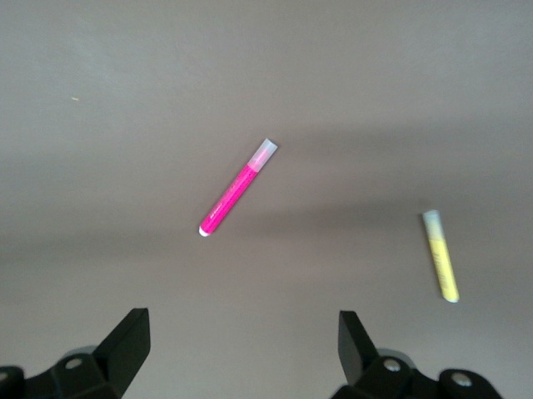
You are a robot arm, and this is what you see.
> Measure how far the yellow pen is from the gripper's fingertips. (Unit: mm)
329
